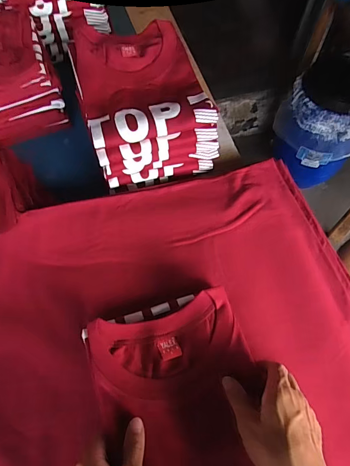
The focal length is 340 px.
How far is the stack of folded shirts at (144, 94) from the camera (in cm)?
57.1
